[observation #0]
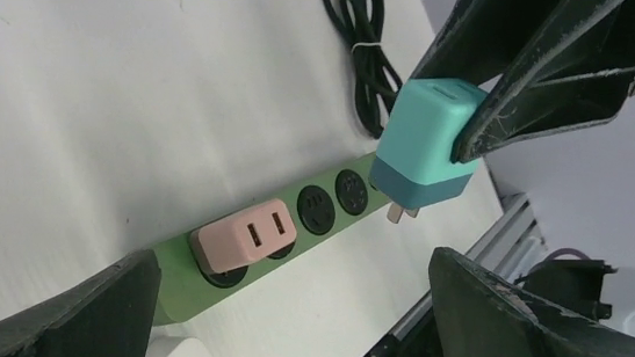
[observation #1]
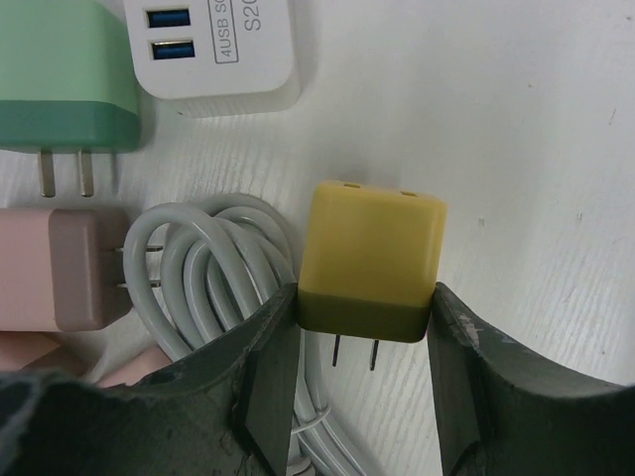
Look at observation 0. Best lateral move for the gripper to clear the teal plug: left.
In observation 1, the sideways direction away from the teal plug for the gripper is right.
